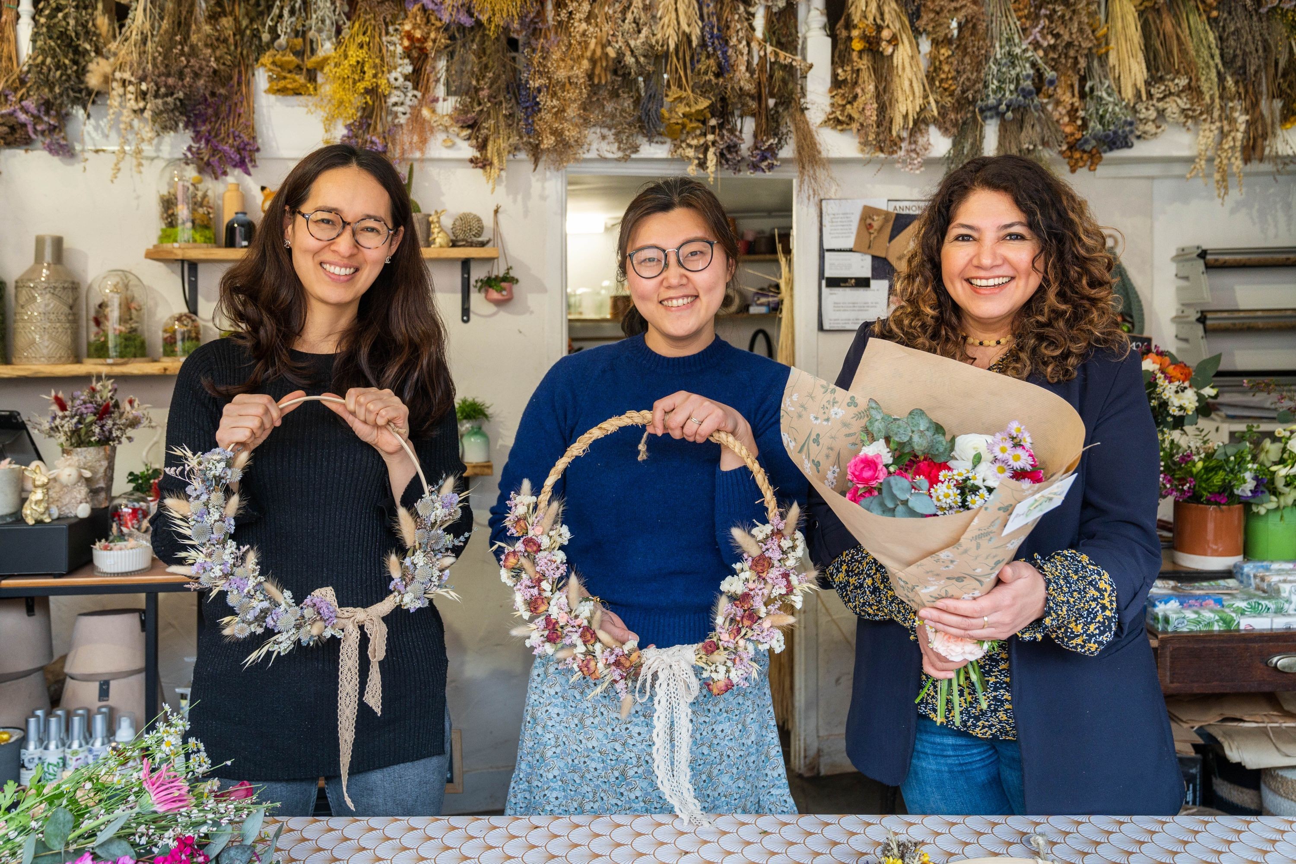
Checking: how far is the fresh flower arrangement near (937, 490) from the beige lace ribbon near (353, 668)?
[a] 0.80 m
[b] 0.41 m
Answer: a
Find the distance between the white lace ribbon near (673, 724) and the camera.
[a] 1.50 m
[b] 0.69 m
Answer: a
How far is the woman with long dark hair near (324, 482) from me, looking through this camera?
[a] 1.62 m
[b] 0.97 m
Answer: a
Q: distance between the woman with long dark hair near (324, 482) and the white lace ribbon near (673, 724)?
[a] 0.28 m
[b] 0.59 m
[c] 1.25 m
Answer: b
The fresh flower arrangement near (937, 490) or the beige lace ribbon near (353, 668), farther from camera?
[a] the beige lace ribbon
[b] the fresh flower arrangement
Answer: a
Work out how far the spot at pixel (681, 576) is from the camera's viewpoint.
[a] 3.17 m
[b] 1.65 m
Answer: b
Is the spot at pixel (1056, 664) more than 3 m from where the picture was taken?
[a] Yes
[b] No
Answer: b
